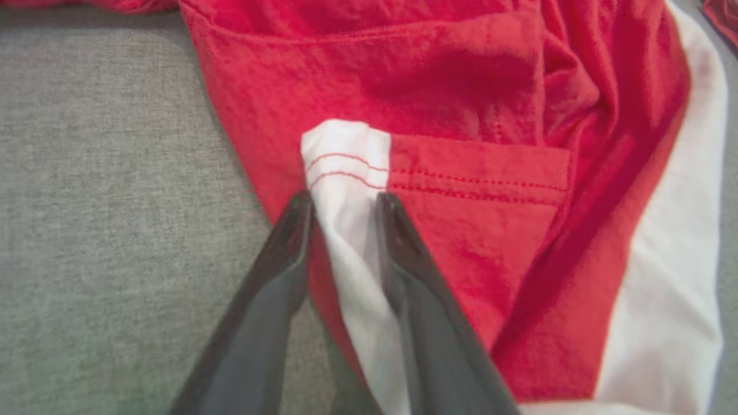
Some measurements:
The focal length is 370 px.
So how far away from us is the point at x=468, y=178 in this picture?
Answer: approximately 4.3 in
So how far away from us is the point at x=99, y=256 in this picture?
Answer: approximately 3.5 in
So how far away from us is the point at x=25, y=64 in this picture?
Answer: approximately 3.8 in
